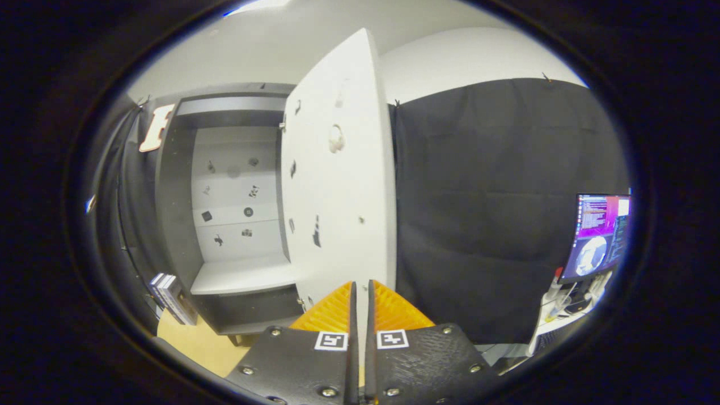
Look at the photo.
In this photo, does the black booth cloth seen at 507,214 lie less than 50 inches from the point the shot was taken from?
Yep
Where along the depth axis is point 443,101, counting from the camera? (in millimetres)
824
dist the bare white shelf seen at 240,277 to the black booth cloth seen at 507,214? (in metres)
1.028
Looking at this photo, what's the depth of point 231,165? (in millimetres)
584
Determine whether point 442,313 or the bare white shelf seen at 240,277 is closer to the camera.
bare white shelf seen at 240,277
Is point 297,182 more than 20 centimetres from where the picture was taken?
Yep
